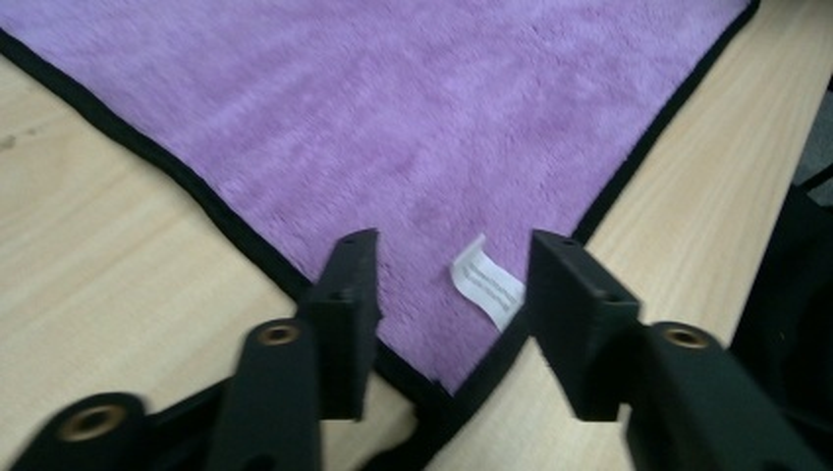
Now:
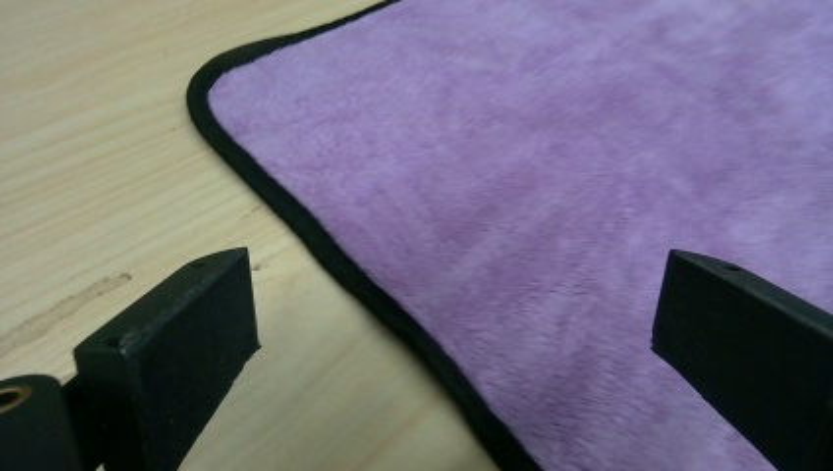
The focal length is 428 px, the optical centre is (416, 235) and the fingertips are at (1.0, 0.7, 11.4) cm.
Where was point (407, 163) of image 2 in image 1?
[178, 47]
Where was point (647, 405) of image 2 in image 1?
[354, 195]
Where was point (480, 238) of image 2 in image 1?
[236, 97]
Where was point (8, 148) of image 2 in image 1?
out of view
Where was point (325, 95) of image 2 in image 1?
out of view
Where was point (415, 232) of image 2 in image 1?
[179, 95]
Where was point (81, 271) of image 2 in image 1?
out of view
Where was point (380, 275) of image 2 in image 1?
[144, 126]
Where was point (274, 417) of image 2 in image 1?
[43, 234]
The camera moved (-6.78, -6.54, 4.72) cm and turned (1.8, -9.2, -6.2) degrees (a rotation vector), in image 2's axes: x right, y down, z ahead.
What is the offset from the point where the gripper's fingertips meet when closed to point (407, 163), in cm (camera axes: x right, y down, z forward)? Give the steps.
Match in image 1: (178, 47)
Lens distortion: small
Without the rotation = (178, 47) rotated by (-1.8, 9.2, 6.2) degrees = (282, 56)
Shift in x = 282 - 407 = -125 px
Pixels from centre = 282 - 416 = -134 px
Depth = (focal length * move right - pixels from centre * move ahead) / shift = (428 * (-6.78) - (-134) * 4.72) / (-125) = (-2901.84 - (-632.48)) / (-125) = -2269.36 / (-125) = 18.2 cm
Right of the camera = (x - centre x) * depth / focal length = (407 - 416) * 18.2 / 428 = -0.4 cm
Down from the camera = (y - centre y) * depth / focal length = (163 - 235) * 18.2 / 428 = -3.1 cm
Offset = (right, down, depth) - fingertips = (-0.4, -3.1, 18.2) - (1.0, 0.7, 11.4) = (-1.4, -3.8, 6.8) cm
Would the fingertips close on that exact spot? no
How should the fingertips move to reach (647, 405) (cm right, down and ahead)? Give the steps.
Match in image 1: (354, 195)
Lens distortion: small
Without the rotation = (354, 195) rotated by (-1.8, 9.2, 6.2) degrees = (427, 206)
Shift in x = 427 - 647 = -220 px
Pixels from centre = 427 - 416 = 11 px
Depth = (focal length * move right - pixels from centre * move ahead) / shift = (428 * (-6.78) - 11 * 4.72) / (-220) = (-2901.84 - 51.92) / (-220) = -2953.76 / (-220) = 13.4 cm
Right of the camera = (x - centre x) * depth / focal length = (647 - 416) * 13.4 / 428 = 7.2 cm
Down from the camera = (y - centre y) * depth / focal length = (405 - 235) * 13.4 / 428 = 5.3 cm
Offset = (right, down, depth) - fingertips = (7.2, 5.3, 13.4) - (1.0, 0.7, 11.4) = (6.2, 4.6, 2.0) cm
Would the fingertips close on that exact spot? no
